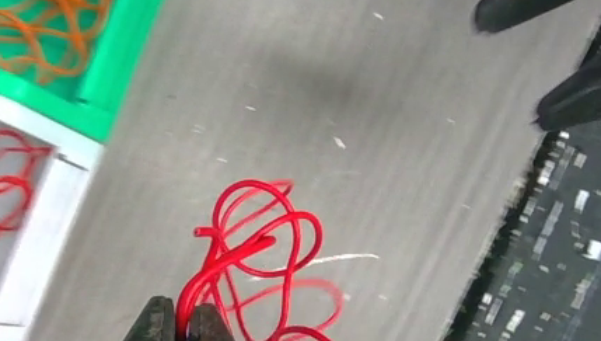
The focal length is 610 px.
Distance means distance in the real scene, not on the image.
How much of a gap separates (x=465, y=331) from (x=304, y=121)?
0.554 feet

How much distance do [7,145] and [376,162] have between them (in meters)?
0.218

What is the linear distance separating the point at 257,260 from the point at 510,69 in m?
0.197

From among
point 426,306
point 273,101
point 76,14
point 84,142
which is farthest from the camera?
point 426,306

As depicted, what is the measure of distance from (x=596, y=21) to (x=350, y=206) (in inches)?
7.65

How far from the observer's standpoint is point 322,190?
376mm

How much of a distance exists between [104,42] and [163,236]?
115 millimetres

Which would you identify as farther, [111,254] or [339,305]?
[339,305]

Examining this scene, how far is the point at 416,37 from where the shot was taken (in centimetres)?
39.5

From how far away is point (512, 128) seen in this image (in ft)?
1.348

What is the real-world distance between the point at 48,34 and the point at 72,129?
7.3 cm

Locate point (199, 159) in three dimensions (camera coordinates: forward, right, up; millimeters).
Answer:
(356, -60, 7)

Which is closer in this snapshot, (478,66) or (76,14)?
(76,14)

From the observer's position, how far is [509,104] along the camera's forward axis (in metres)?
0.411

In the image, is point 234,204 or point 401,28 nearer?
point 234,204

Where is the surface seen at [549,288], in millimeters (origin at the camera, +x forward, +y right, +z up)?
(414, 156, -76)

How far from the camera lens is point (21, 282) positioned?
28.7 cm

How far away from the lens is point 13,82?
256 mm

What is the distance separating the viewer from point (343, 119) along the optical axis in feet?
1.249

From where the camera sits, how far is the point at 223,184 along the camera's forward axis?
359mm

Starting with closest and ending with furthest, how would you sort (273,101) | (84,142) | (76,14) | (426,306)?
(84,142), (76,14), (273,101), (426,306)

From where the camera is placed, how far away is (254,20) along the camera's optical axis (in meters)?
0.367

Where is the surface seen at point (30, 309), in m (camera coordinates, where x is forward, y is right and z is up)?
(0.296, -0.142, -0.072)
